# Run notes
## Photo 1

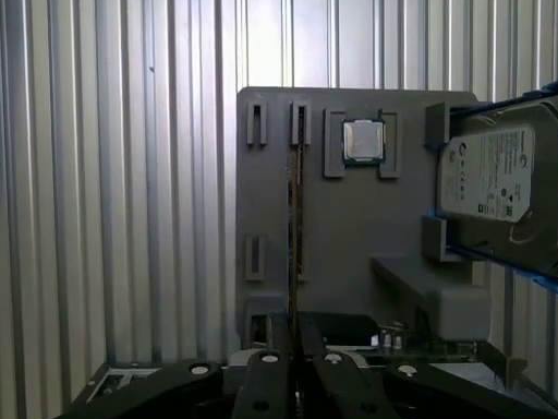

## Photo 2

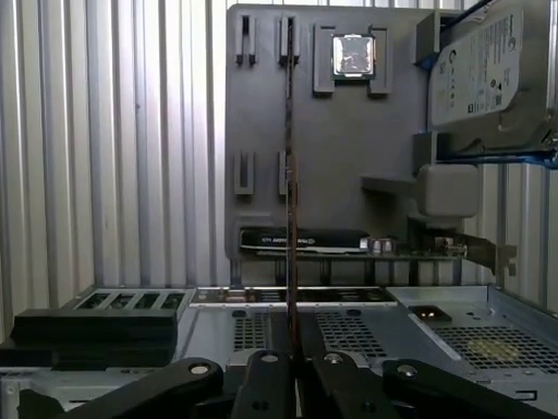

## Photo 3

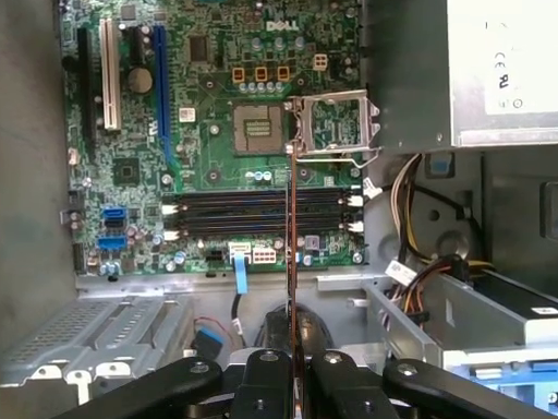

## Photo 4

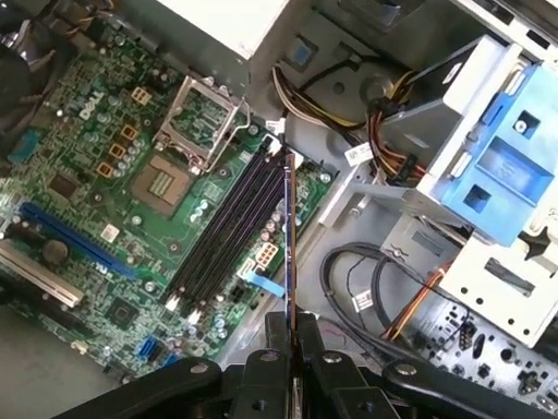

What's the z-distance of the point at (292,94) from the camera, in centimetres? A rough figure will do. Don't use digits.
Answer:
Thirty-five centimetres
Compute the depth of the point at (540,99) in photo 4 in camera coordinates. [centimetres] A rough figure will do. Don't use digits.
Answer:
Twenty-one centimetres
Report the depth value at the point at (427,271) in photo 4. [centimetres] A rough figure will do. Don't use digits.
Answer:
Thirty-three centimetres
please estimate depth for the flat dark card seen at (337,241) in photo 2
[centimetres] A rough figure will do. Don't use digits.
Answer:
Thirty centimetres
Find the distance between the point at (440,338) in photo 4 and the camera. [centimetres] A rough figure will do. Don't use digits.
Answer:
Thirty-eight centimetres
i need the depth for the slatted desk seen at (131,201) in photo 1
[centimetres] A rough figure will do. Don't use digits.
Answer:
Thirty-six centimetres
